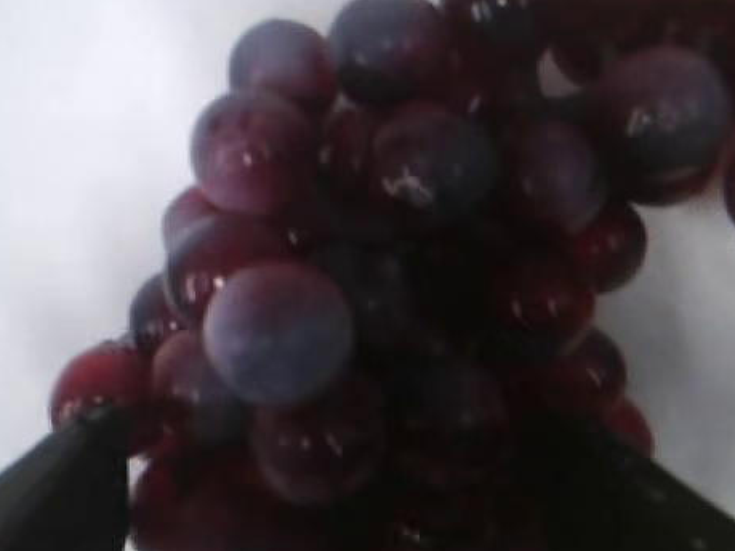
Find the distance between the grape at (413,263) and the camera. Reply in plain English.
The photo places the grape at (413,263) at a depth of 118mm.
How far away from the viewer does the point at (455,375) sit? Reply in plain English.
The camera is separated from the point at (455,375) by 113mm.
depth check: the point at (551,68) beyond the point at (325,550)? Answer yes or no.
yes
Between the grape at (413,263) and the point at (551,68), how far is it? Reply in plain English.
Measured in 3D, the distance from the point at (551,68) to the grape at (413,263) is 49mm.
Distance of the point at (558,321) from the lens? Reply in plain English.
Along the camera's viewing axis, the point at (558,321) is 118mm out.
What distance separates the point at (590,226) from the camera? Reply in plain English.
In this image, the depth of the point at (590,226) is roughly 125mm.
